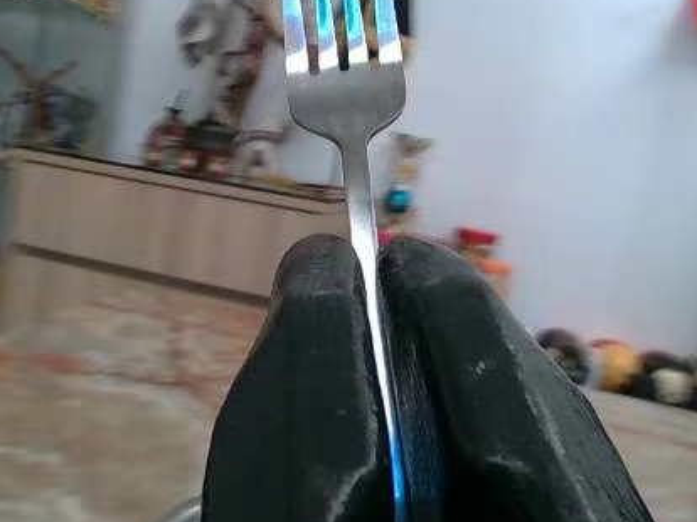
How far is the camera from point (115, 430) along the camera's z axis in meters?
0.49

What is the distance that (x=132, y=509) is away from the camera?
396 mm

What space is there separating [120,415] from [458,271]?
0.49m

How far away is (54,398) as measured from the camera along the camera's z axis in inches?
20.54

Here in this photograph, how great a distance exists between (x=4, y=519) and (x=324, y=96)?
0.34 meters

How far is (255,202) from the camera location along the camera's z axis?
103.0 centimetres

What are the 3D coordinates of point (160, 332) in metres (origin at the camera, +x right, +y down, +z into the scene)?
(-0.211, 0.080, 0.753)

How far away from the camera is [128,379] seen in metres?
0.59

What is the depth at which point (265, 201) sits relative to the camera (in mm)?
1027

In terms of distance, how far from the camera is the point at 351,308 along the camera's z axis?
75 mm

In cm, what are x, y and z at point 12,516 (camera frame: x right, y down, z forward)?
(-18.2, 13.8, 36.4)

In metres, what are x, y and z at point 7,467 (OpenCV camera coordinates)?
(-0.209, 0.126, 0.409)

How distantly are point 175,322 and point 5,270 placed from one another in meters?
0.50

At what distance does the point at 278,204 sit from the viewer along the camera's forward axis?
1024 millimetres

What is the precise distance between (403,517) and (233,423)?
0.072 ft

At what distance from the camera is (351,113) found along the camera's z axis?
0.12 m

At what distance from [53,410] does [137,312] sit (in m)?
0.31
